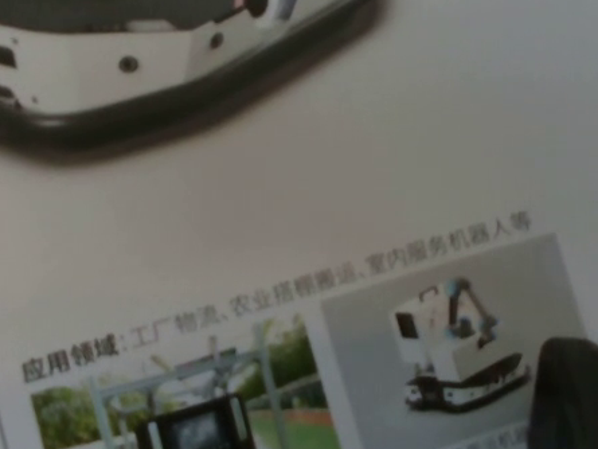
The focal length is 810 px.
- Say the depth of the surface at (x=36, y=417). Tell me briefly.
- It's roughly 121 mm from the lens.
- Depth of the surface at (x=255, y=109) from the viewer? Tell me briefly.
- Close to 126 mm.
- Give the 3D distance separating the surface at (x=36, y=417) and the surface at (x=276, y=362). Tell me briefly.
- Roughly 36 mm in a straight line.
- If I'm looking through this camera, how far away is the surface at (x=319, y=375)? Tell me briefly.
- The camera is 122 mm from the surface at (x=319, y=375).
- Find the depth of the surface at (x=276, y=362). Tell me briefly.
- The depth is 122 mm.
- How far away does the surface at (x=333, y=182) sit from the point where this was shot? Tell me briefly.
- About 124 mm.
- Determine the distance from the surface at (x=19, y=425) to the surface at (x=255, y=109). Tell me briefly.
- Looks like 59 mm.
